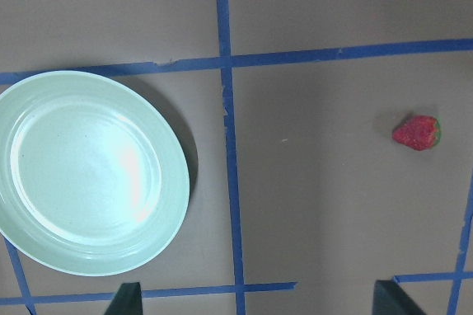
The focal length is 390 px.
What's the distance from the claw tips to the plate located at x=82, y=181?
a: 13.4 centimetres
b: 6.8 centimetres
c: 3.4 centimetres
d: 26.6 centimetres

d

